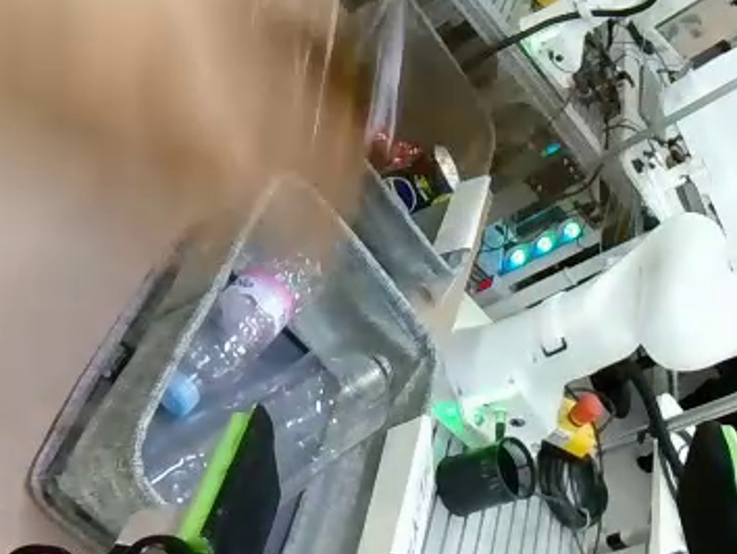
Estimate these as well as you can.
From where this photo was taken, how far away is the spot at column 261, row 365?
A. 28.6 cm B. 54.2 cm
B
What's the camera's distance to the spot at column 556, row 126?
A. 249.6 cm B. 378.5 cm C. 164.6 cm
C
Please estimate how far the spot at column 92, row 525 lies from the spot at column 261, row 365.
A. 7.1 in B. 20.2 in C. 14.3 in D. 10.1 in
A
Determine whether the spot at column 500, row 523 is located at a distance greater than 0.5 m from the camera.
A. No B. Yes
B
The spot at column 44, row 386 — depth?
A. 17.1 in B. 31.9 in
A
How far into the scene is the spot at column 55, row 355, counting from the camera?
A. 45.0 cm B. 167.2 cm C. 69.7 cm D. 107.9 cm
A
